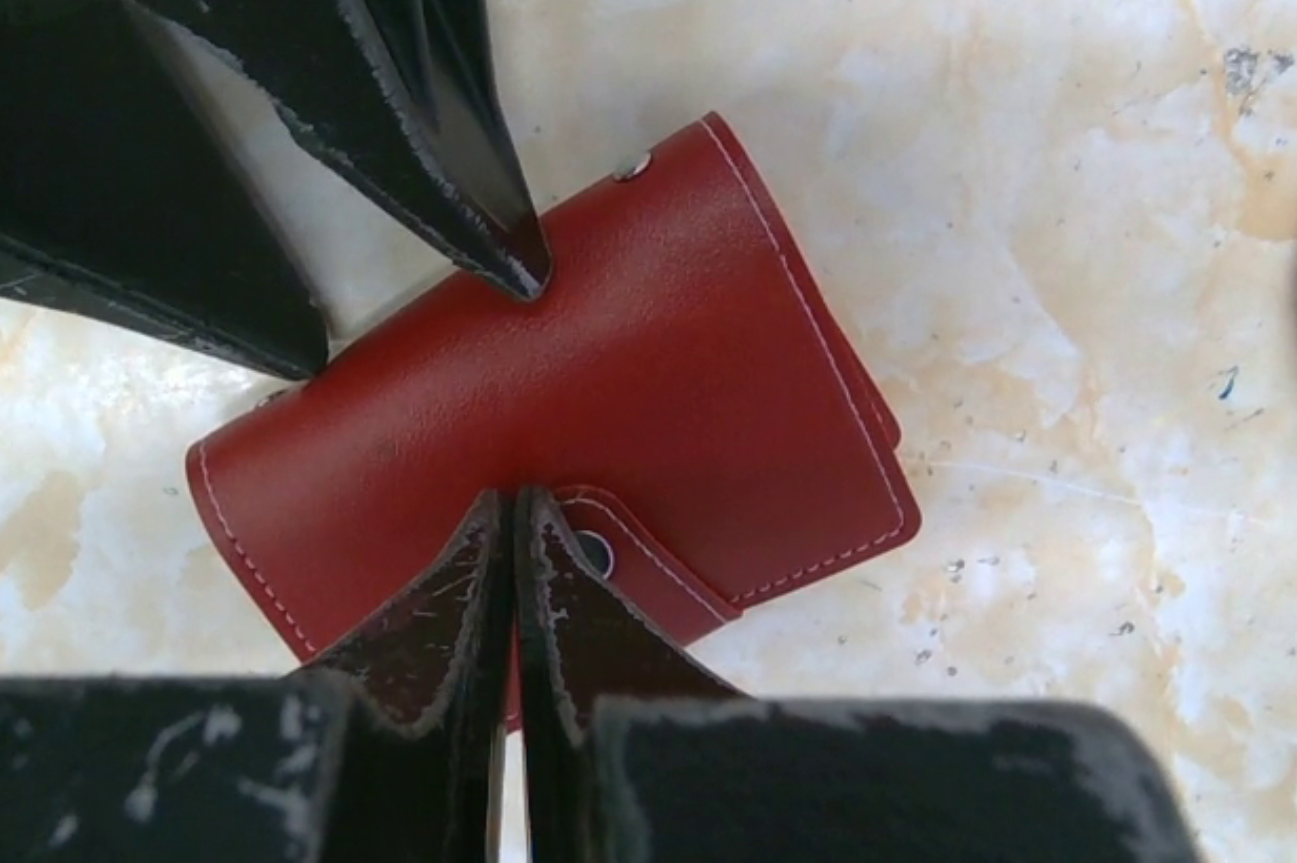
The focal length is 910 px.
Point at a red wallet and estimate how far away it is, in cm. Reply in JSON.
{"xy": [664, 390], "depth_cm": 14.5}
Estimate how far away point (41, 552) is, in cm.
17.3
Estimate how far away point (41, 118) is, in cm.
11.4
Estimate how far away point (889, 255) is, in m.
0.162
